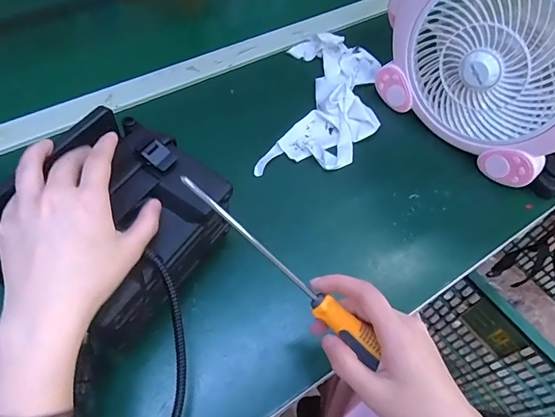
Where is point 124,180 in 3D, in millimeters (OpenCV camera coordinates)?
(-132, -24, 362)

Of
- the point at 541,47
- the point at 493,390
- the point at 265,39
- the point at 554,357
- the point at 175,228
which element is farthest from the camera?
the point at 493,390

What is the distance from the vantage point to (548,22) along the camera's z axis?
0.396 meters

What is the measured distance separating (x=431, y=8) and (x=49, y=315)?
18.84 inches

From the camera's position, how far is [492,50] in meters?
0.440

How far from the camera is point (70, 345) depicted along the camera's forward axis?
26.5 cm

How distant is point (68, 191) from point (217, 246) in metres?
0.181

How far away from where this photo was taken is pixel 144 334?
1.270 ft

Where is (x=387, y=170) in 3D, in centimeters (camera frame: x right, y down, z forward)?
(13.6, -4.7, 52.1)

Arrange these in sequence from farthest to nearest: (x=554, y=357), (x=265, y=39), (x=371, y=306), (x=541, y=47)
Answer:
1. (x=554, y=357)
2. (x=265, y=39)
3. (x=541, y=47)
4. (x=371, y=306)

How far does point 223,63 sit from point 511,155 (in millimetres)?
393

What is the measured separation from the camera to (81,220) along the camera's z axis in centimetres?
28.3

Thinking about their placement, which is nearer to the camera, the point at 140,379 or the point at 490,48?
the point at 140,379

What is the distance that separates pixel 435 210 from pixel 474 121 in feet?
0.379

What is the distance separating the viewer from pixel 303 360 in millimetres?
396

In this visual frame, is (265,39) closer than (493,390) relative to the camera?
Yes

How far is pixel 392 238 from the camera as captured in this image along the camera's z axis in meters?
0.478

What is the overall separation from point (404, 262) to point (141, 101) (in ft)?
1.266

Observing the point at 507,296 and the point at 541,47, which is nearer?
the point at 541,47

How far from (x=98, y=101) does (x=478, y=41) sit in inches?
17.96

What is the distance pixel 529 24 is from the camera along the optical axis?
0.407 meters

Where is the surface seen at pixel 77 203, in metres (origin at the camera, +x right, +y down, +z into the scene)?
(-0.136, -0.004, 0.285)

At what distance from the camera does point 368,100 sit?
57.0cm
